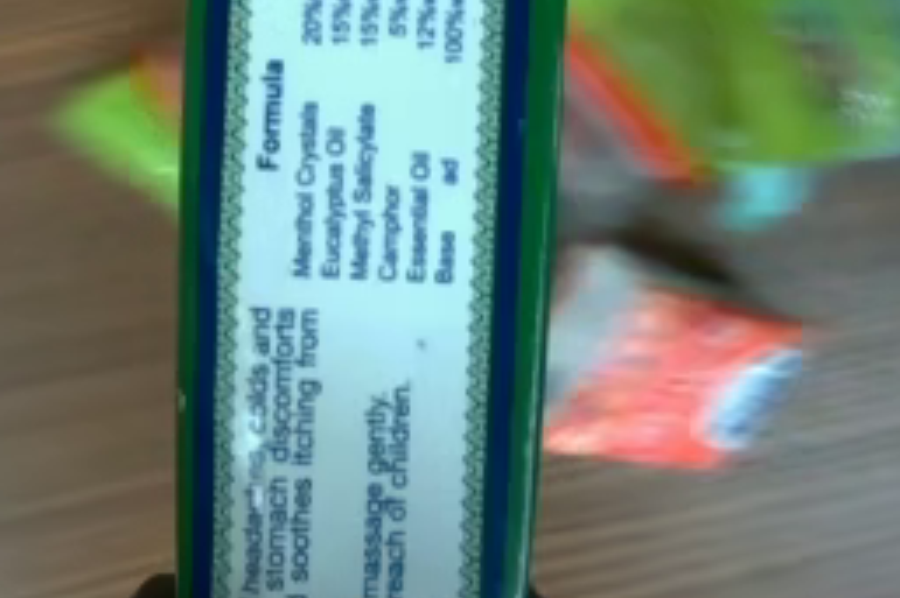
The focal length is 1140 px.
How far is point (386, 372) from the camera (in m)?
0.07
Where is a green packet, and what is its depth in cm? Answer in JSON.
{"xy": [372, 36], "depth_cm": 7.3}
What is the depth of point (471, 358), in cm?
7.5
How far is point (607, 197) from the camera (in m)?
0.32
